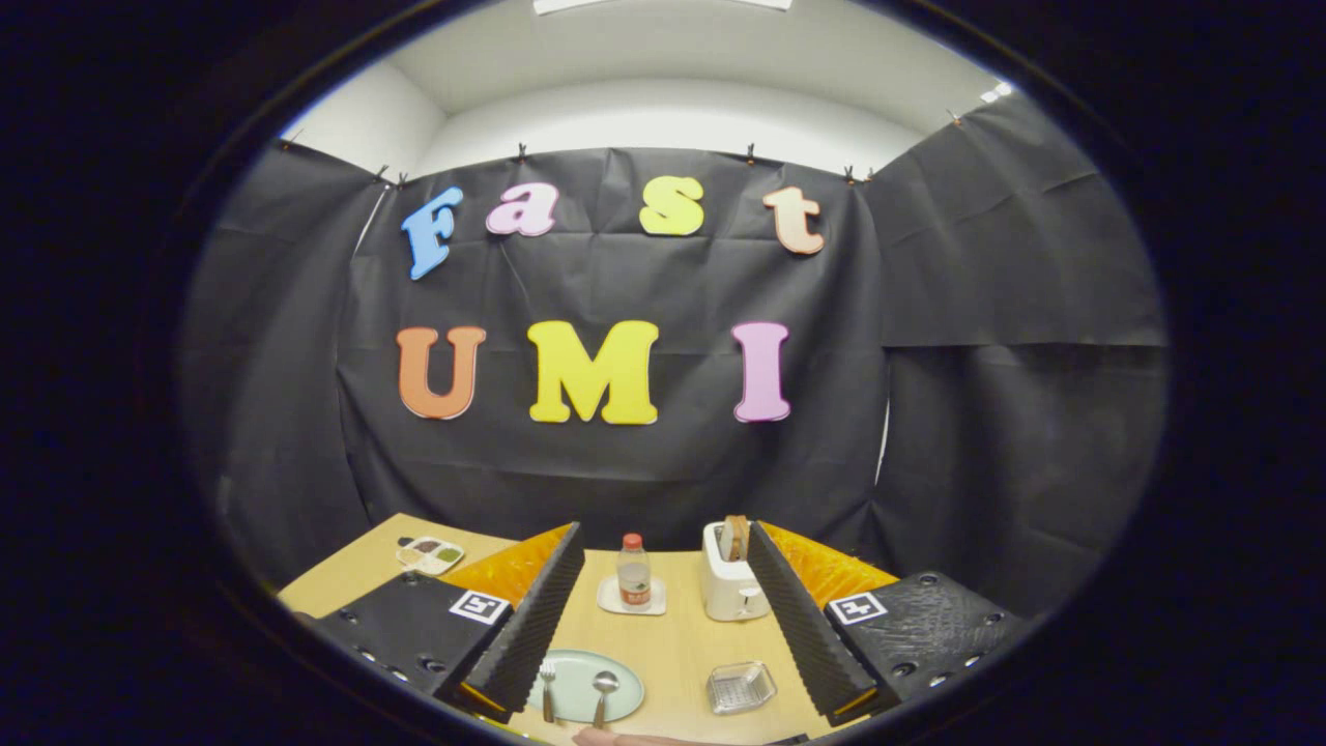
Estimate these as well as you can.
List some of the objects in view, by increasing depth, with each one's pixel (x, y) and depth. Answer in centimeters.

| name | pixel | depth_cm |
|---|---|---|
| white toaster | [730, 591] | 44.0 |
| plastic bottle | [633, 566] | 48.0 |
| white tray | [609, 599] | 53.8 |
| bread slice | [737, 526] | 55.1 |
| orange letter | [415, 343] | 82.7 |
| purple letter | [526, 208] | 88.1 |
| yellow letter | [621, 366] | 89.1 |
| purple letter | [760, 342] | 91.3 |
| yellow letter | [671, 208] | 92.7 |
| orange letter | [790, 209] | 94.5 |

